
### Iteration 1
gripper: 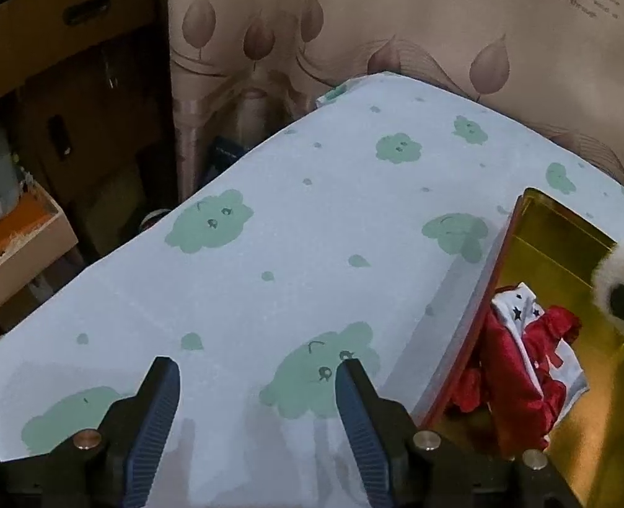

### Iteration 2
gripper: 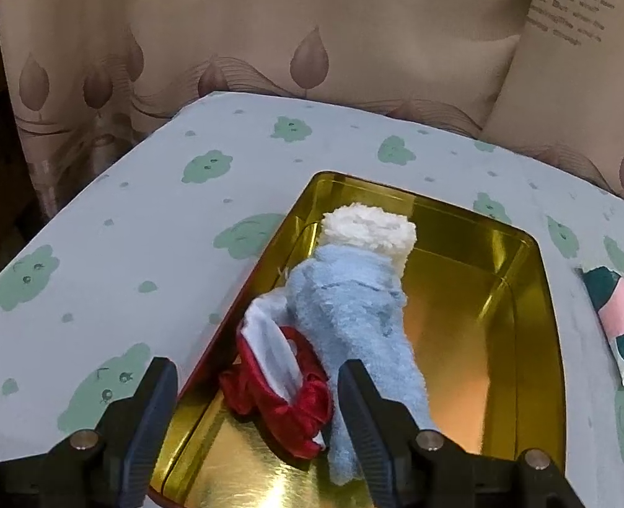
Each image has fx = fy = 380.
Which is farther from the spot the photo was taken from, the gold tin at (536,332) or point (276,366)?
the gold tin at (536,332)
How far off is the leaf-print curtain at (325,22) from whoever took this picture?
41.3 cm
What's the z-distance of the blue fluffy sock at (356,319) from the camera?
15.0 cm
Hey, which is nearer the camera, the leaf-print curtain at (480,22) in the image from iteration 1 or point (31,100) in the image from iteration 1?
the leaf-print curtain at (480,22) in the image from iteration 1
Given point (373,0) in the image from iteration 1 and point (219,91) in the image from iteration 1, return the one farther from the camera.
point (219,91) in the image from iteration 1
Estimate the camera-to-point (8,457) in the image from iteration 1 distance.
12.3 cm
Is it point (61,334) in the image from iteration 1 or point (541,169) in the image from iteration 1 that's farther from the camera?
point (541,169) in the image from iteration 1
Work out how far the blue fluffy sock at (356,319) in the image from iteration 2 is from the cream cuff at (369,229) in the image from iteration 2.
8.5 cm
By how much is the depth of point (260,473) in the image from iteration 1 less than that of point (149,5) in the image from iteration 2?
24.7 cm
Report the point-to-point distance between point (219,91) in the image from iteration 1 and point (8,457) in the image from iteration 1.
58.9 cm
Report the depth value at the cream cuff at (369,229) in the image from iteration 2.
22.3 cm
